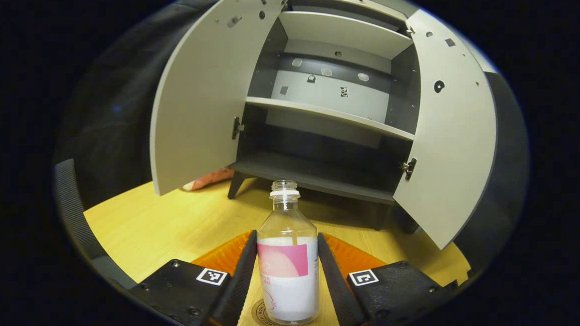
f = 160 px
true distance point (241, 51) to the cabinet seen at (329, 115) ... 10.6 inches
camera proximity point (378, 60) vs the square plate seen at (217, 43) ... Not found
